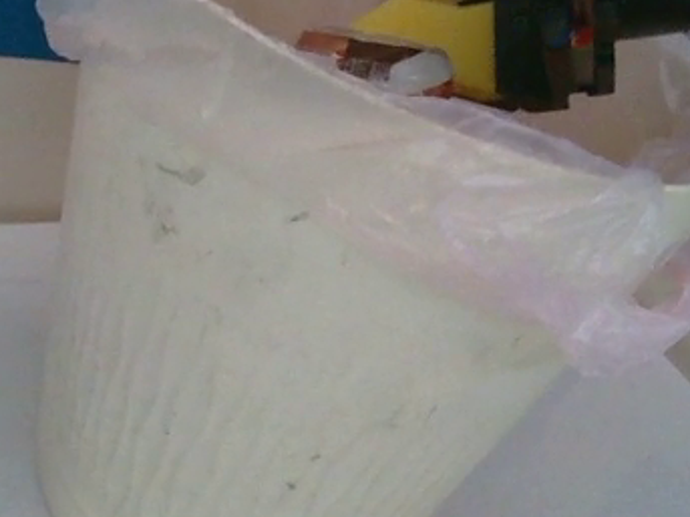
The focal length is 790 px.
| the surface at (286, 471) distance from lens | 29.5 cm. |
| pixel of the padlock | Padlock not visible. |
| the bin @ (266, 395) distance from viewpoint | 27.1 cm. |
